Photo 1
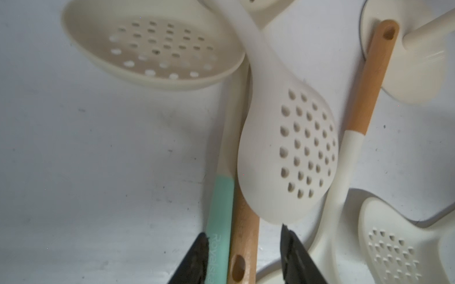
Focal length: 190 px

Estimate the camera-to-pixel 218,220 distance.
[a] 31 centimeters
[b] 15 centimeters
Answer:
b
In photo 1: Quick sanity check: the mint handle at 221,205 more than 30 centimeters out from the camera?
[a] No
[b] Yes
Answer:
a
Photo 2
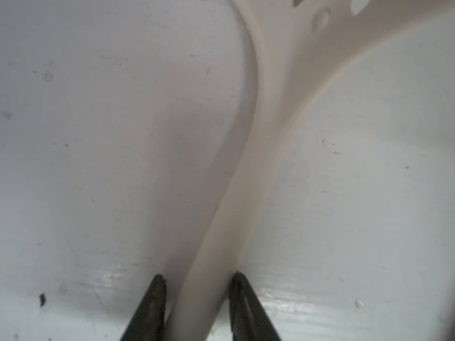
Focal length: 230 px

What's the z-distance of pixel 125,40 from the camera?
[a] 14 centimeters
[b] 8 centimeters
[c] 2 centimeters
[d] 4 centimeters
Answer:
b
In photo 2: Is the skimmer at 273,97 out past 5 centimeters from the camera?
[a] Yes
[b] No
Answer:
a
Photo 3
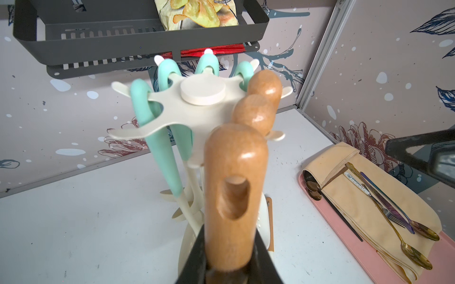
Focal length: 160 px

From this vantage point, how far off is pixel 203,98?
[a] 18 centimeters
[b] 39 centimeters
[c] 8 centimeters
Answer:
c
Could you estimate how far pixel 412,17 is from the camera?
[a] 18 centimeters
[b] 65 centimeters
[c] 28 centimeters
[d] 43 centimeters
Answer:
d
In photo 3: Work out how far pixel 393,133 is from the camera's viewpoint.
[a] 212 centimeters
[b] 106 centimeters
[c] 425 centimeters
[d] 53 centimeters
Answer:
d
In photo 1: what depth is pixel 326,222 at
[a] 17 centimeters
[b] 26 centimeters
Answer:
a
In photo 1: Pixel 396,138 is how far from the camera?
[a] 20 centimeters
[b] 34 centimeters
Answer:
a
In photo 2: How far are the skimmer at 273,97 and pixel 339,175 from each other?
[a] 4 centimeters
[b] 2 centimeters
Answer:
a
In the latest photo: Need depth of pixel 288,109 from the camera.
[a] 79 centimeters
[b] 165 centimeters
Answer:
a
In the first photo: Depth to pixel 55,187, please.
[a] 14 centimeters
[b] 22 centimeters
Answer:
a
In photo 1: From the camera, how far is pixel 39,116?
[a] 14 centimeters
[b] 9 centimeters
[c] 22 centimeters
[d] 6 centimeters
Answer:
a
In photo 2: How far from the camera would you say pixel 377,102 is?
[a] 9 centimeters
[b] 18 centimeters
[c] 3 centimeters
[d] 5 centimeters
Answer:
a
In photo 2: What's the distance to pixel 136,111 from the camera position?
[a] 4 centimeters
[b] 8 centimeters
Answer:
b
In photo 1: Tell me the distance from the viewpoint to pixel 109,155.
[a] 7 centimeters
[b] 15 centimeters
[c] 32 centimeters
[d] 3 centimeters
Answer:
b
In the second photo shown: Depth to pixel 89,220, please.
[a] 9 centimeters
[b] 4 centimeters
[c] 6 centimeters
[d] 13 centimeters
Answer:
a
